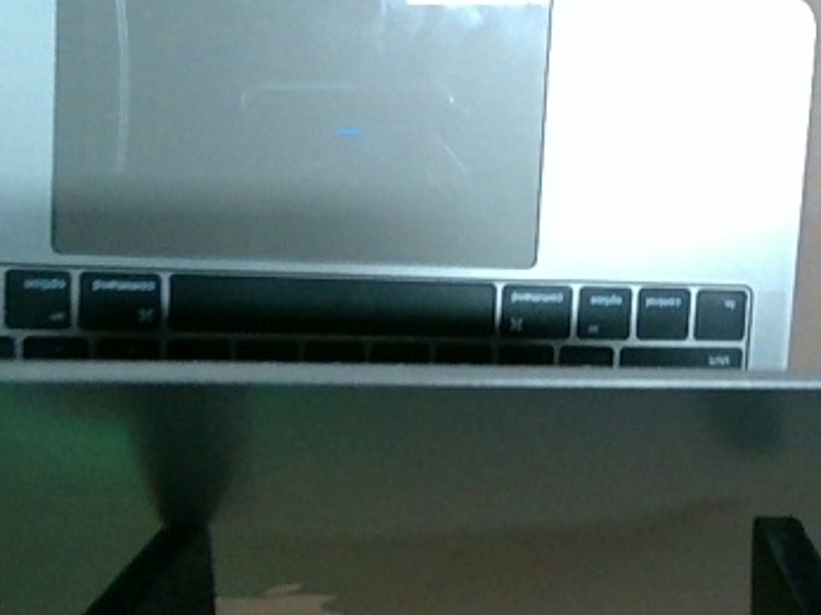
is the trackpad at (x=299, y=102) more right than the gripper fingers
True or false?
false
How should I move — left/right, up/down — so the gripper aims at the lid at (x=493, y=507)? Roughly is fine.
right: 0 centimeters, up: 1 centimeter
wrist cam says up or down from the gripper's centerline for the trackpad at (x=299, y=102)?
up
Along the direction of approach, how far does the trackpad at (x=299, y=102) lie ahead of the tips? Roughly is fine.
approx. 10 centimeters
